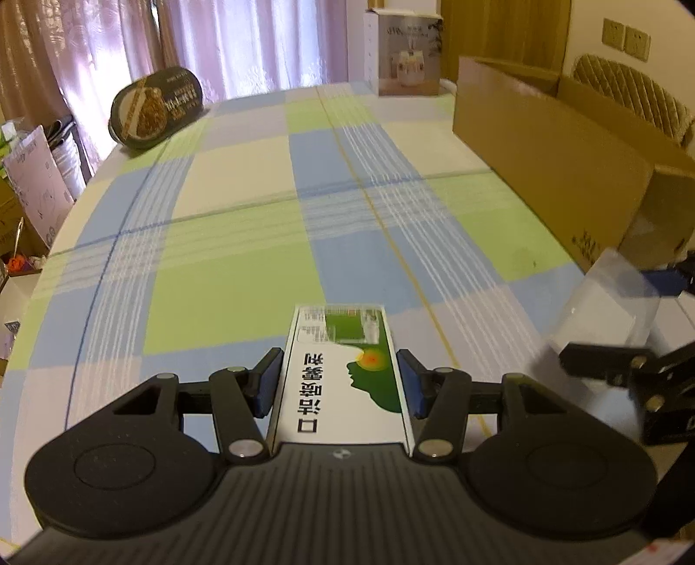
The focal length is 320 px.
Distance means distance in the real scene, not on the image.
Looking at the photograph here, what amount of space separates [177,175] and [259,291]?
0.26 m

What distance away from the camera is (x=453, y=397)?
82 mm

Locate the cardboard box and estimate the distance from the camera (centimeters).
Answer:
(543,165), 27.3 centimeters

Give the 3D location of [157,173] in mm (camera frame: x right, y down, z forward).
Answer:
(-271, -152, 403)

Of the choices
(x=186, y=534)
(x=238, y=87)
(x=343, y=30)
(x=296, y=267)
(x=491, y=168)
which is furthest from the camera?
(x=238, y=87)

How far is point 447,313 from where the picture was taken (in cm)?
22.8

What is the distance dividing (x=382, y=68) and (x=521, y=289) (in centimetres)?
51.1

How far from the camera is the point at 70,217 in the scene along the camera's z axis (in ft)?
1.14

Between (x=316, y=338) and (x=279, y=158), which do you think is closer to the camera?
(x=316, y=338)

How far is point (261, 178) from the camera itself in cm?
36.9

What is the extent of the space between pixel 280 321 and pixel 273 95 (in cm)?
58.5

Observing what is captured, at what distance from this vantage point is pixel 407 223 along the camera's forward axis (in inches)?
11.87

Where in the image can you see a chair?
(630, 91)

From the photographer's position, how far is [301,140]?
437mm

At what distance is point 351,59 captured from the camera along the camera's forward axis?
1.24 m

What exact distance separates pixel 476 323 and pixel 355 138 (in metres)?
0.33

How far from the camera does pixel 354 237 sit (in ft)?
0.95

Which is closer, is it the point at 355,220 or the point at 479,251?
the point at 479,251

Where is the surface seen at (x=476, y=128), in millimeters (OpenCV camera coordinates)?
(184, -203, 385)
